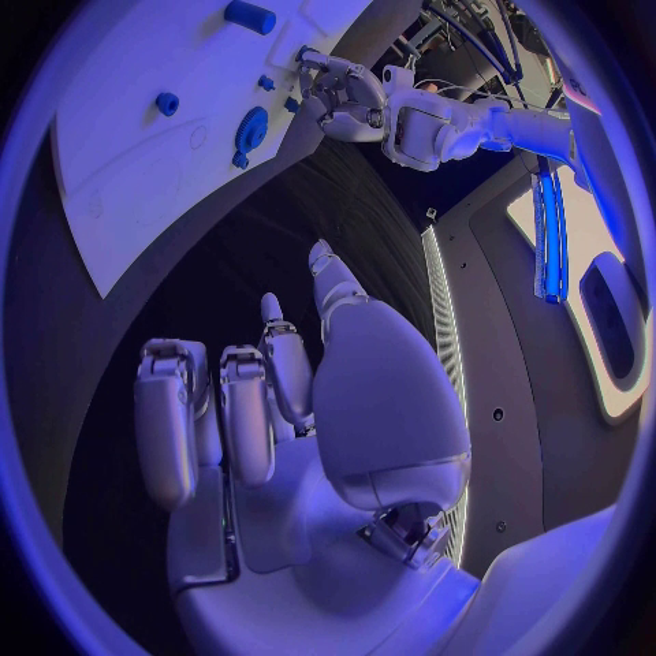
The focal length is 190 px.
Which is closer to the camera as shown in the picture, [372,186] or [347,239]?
[347,239]

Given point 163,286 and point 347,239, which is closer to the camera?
point 163,286

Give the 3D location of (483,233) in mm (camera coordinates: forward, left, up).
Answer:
(1644, -1959, 927)

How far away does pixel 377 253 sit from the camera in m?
1.467

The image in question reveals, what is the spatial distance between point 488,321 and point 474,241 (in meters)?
1.005

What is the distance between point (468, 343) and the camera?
138.0cm

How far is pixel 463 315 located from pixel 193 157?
2.091 meters

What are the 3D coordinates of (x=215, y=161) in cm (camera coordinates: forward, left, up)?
(18.5, 14.4, 17.8)

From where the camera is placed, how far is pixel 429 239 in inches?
100.52

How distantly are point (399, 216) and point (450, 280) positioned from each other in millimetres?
1007

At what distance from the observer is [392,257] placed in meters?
1.640

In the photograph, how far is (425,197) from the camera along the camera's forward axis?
2456mm

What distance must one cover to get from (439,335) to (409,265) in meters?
0.677

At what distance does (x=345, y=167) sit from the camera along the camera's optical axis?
66.86 inches

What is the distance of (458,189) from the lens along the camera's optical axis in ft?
6.966

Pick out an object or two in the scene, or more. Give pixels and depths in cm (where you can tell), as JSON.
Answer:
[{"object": "knob", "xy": [250, 130], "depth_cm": 18.8}, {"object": "board", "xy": [152, 164]}]

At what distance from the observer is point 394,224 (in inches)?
78.51

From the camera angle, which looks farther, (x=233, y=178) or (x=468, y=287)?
(x=468, y=287)
